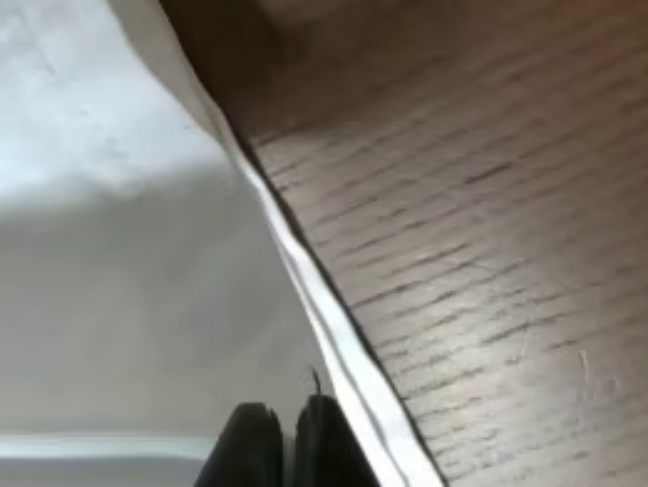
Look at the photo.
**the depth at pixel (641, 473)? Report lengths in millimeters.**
About 181 millimeters.

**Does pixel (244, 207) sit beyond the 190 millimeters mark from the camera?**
No.

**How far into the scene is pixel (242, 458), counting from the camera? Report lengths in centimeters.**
About 7.9 centimeters.

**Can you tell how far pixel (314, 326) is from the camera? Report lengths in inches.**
About 6.4 inches.

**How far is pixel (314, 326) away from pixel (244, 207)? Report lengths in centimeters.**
About 2.9 centimeters.

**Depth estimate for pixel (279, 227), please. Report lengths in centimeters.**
About 15.3 centimeters.

